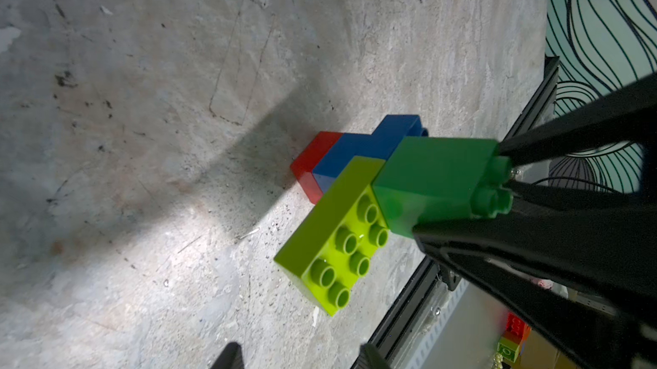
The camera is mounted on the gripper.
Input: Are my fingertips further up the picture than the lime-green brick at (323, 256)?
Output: no
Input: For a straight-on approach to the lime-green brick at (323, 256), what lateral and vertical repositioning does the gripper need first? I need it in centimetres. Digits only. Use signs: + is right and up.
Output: 1.0, 1.2
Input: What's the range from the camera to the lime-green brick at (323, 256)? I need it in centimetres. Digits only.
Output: 11.8
